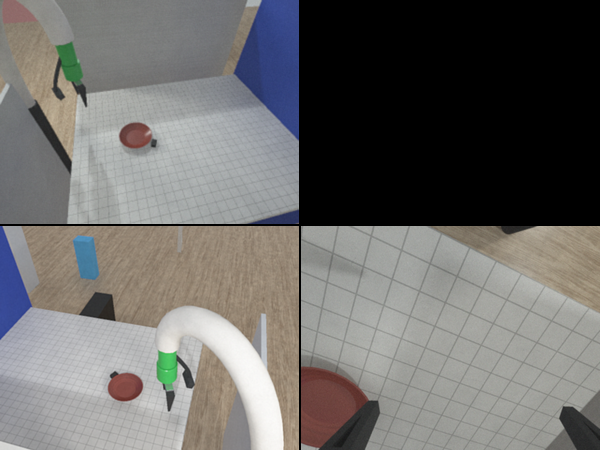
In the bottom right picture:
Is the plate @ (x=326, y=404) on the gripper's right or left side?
left
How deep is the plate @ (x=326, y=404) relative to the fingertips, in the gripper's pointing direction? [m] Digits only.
0.15
